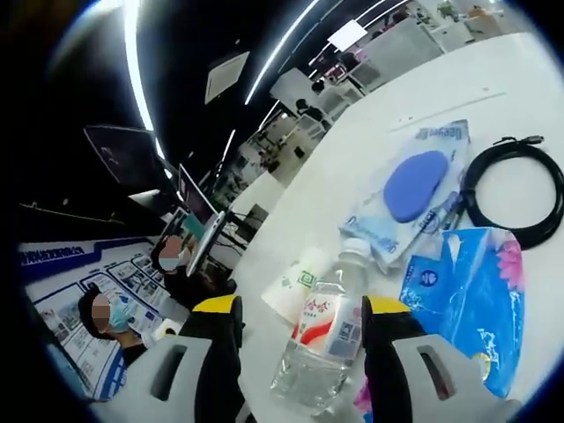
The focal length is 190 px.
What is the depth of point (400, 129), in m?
0.34
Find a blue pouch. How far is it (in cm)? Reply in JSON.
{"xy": [447, 291], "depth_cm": 8.4}
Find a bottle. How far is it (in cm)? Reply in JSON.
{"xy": [322, 348], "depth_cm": 11.4}
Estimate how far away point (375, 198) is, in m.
0.24
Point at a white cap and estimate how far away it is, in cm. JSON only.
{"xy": [359, 246], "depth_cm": 18.1}
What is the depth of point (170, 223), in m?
3.69
